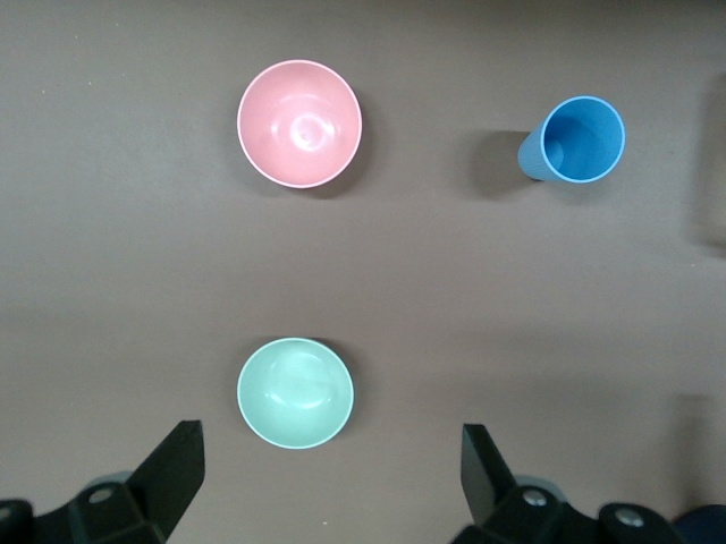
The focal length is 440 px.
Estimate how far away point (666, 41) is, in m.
0.51
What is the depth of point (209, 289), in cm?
54.3
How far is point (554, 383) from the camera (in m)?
0.55
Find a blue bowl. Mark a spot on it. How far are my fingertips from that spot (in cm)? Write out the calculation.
Where the fingertips would meet: at (336, 433), depth ≈ 16.4 cm
Blue bowl: at (293, 385), depth ≈ 55.0 cm
Forward = object depth − fingertip depth = 55.0 − 16.4 = 38.6 cm
Right of the fingertips ≈ -8.0 cm
Down from the fingertips ≈ 8.1 cm
Distance = √(forward² + right² + down²) = √(38.6² + (-8.0)² + 8.1²) = 40.2 cm
